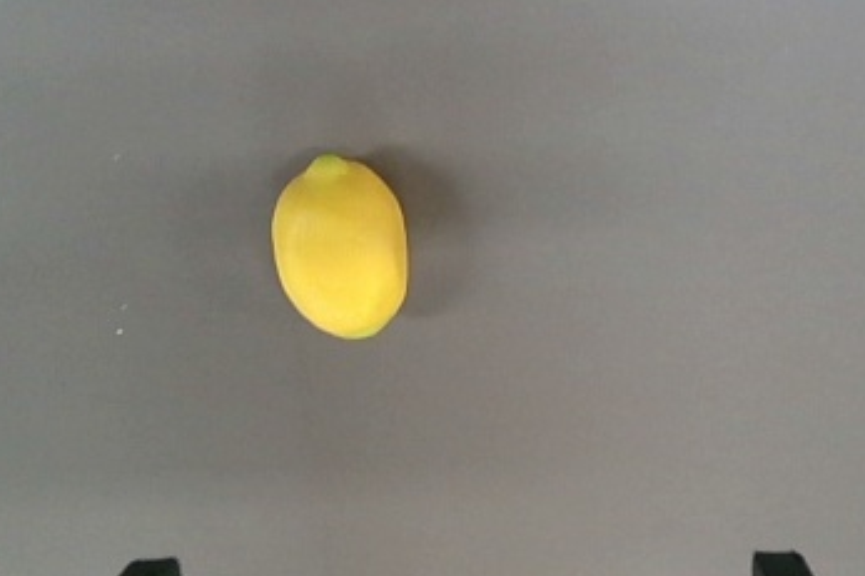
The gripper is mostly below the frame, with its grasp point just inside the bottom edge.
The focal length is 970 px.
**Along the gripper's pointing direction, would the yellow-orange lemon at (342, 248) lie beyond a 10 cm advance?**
Yes

